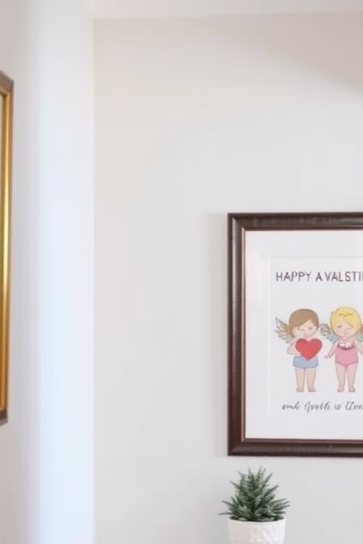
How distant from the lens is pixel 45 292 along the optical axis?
3086 millimetres

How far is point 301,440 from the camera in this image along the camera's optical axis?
12.3 feet

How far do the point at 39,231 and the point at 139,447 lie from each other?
42.3 inches

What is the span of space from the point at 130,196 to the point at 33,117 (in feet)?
2.98

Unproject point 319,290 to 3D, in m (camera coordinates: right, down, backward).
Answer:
(0.46, 0.06, -3.75)

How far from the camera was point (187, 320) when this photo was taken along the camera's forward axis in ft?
12.5

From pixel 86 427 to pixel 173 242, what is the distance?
0.68 m

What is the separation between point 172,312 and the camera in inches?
150

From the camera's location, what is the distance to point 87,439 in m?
3.68

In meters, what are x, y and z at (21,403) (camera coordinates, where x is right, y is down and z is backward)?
(-0.39, 0.32, -2.80)

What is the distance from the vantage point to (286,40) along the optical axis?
3.81 m

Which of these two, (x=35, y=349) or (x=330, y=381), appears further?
(x=330, y=381)

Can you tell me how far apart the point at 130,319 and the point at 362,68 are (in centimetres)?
113

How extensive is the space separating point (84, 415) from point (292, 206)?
0.97 meters

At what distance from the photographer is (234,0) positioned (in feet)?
12.5

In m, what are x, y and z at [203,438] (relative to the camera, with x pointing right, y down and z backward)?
(0.07, 0.56, -3.80)

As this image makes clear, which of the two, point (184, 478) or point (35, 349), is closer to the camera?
point (35, 349)

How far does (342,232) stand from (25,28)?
1.36 meters

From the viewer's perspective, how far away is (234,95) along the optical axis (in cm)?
381

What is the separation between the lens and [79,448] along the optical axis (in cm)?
354
